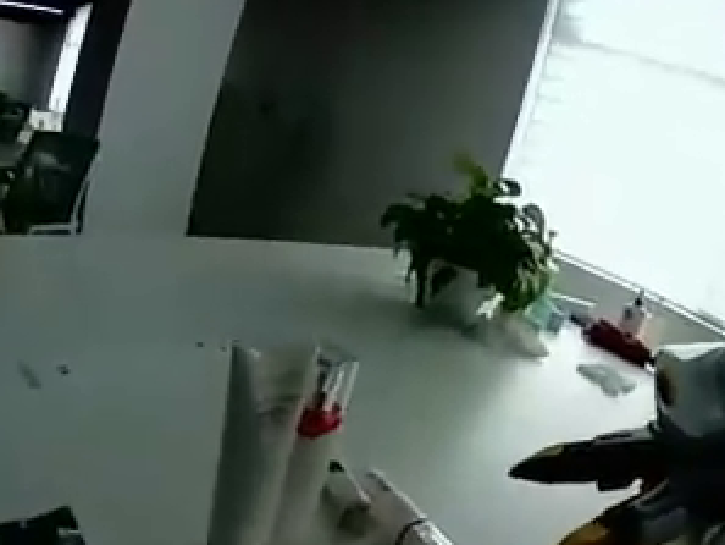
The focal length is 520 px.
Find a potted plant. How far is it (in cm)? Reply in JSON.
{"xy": [477, 245], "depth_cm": 103.6}
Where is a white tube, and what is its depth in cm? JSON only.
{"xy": [269, 380], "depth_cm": 27.4}
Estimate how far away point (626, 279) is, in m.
2.202
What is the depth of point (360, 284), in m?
1.233
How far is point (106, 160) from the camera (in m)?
2.584
